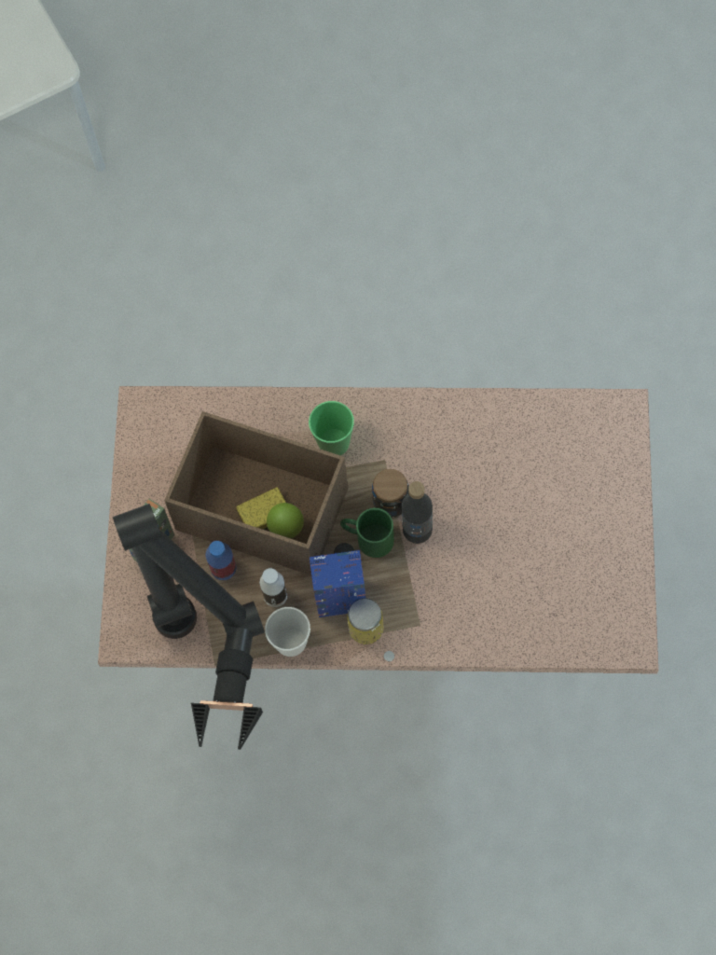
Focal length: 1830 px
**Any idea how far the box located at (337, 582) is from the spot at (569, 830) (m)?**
1.24

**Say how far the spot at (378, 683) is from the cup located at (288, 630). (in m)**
0.96

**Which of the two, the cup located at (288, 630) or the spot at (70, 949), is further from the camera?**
spot at (70, 949)

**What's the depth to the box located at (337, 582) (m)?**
3.47

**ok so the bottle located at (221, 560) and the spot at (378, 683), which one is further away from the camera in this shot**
spot at (378, 683)

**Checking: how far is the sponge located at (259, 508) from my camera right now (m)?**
3.68

